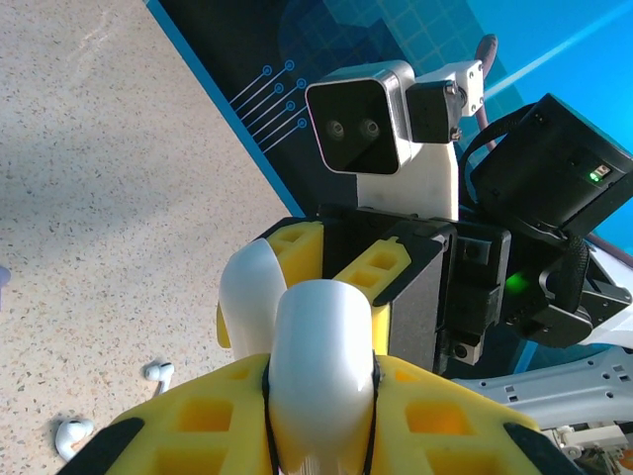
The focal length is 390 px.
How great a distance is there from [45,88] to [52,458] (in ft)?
1.116

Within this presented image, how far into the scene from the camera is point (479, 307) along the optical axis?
156mm

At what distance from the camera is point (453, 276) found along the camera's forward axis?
0.541 feet

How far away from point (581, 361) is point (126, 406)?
445mm

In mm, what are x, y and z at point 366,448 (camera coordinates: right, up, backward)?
(9, -40, -72)

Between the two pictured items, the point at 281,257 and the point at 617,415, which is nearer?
the point at 281,257

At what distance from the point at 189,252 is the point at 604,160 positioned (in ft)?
1.262

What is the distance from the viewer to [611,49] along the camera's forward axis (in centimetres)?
53.3

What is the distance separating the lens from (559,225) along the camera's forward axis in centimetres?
20.2

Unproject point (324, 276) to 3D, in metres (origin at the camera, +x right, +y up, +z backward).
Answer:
(0.004, -0.018, -0.176)

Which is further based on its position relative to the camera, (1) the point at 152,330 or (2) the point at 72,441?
(1) the point at 152,330

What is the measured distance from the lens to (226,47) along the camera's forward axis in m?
0.689

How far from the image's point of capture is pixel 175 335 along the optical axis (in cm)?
36.8

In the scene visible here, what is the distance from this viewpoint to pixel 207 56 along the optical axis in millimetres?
705

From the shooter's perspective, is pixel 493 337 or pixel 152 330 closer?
pixel 152 330

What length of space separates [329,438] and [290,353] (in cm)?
1.6

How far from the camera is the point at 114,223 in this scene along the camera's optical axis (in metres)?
0.373
